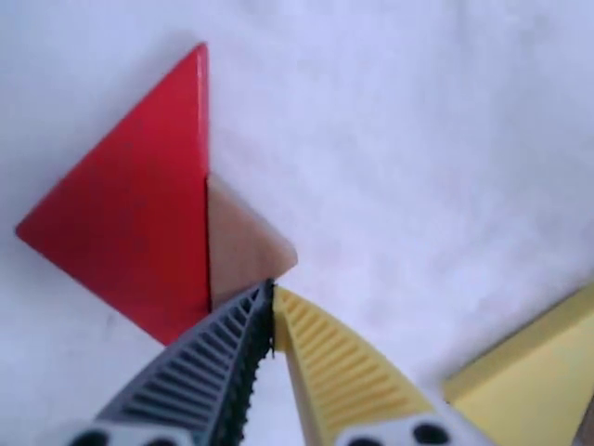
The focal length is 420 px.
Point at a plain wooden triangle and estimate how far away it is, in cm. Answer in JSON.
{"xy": [243, 243], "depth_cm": 11.1}
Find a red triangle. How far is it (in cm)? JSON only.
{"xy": [131, 214], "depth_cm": 10.6}
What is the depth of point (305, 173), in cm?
10.7
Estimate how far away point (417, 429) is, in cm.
7.7
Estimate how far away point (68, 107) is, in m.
0.099
